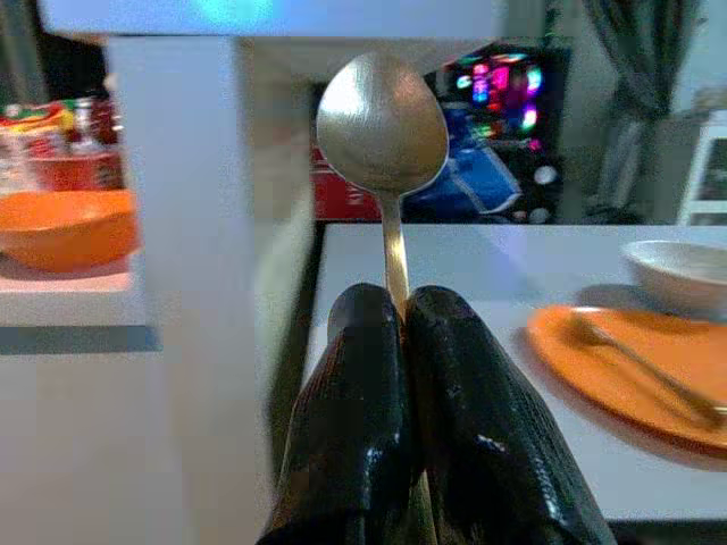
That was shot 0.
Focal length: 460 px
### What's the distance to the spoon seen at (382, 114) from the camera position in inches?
5.4in

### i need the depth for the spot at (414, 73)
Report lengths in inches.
5.5in

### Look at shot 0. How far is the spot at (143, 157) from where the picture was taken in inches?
13.3in

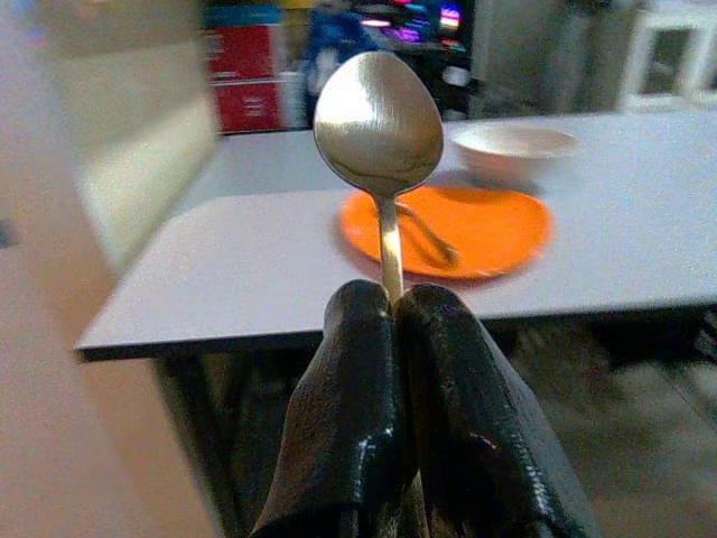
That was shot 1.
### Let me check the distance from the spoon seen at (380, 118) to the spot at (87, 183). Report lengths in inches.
16.2in

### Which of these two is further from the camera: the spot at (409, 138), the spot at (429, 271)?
the spot at (429, 271)

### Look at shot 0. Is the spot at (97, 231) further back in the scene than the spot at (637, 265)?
no

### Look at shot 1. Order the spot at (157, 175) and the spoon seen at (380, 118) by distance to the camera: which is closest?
the spoon seen at (380, 118)

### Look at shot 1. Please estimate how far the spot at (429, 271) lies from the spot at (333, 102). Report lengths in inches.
10.2in

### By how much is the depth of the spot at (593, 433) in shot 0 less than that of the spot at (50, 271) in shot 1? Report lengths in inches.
5.7in

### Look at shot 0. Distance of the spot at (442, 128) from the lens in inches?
5.4in

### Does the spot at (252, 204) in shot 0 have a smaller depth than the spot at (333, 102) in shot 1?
no

